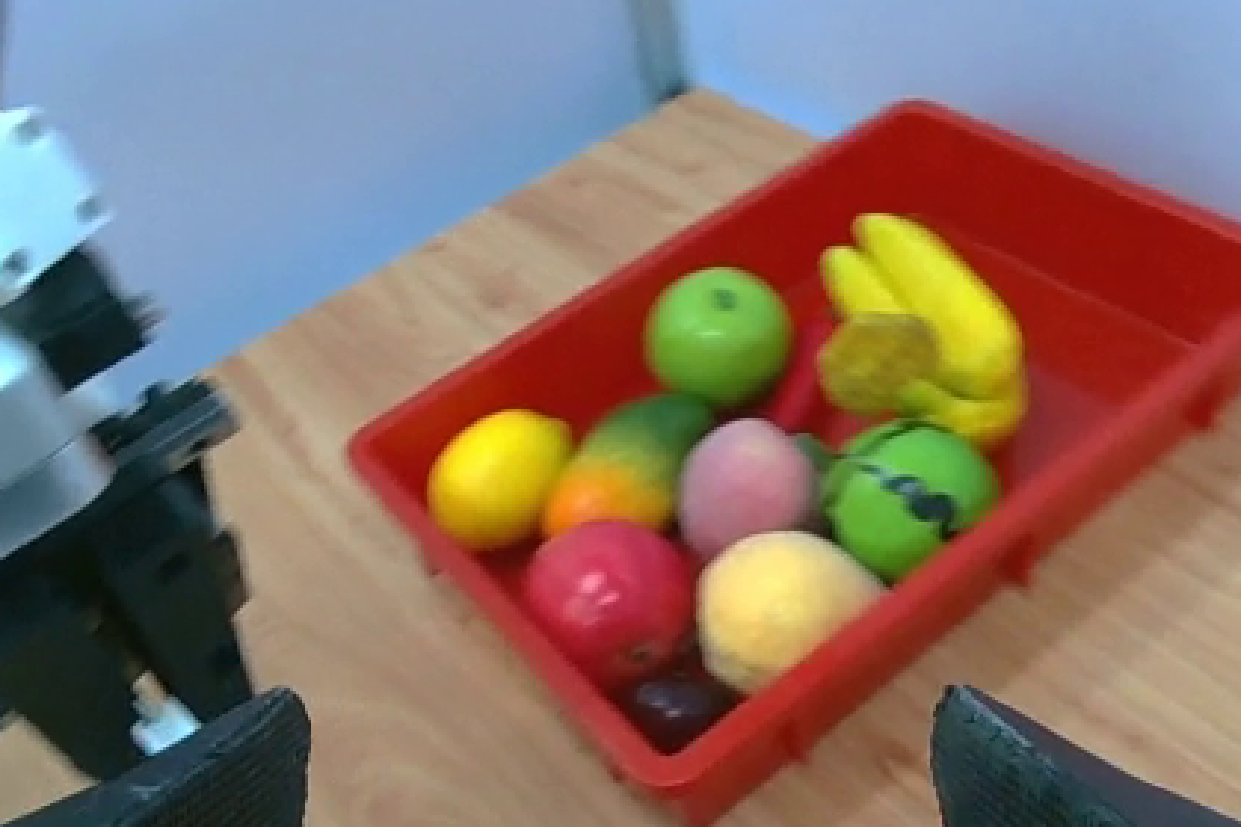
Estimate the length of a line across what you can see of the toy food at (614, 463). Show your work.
Actual span ≈ 5.5 cm
Edges: (579, 448), (674, 489)
Span in pixels = sqrt((674 - 579)^2 + (489 - 448)^2) = 103 px
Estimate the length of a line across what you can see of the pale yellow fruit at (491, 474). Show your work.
Actual span ≈ 6.1 cm
Edges: (442, 453), (545, 498)
Span in pixels = sqrt((545 - 442)^2 + (498 - 453)^2) = 112 px
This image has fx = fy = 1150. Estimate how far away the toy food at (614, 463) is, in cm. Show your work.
Distance from the camera = focal length * actual span / span in pixels = 1150 * 5.5 / 103 = 61.4 cm
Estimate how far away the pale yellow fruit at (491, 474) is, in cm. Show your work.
Distance from the camera = focal length * actual span / span in pixels = 1150 * 6.1 / 112 = 62.6 cm
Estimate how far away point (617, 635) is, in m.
0.518
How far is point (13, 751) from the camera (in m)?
0.622
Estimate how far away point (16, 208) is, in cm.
16.2
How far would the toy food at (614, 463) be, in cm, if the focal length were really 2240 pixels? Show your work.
Distance from the camera = focal length * actual span / span in pixels = 2240 * 5.5 / 103 = 119.6 cm
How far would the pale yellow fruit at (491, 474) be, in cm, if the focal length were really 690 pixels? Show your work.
Distance from the camera = focal length * actual span / span in pixels = 690 * 6.1 / 112 = 37.6 cm
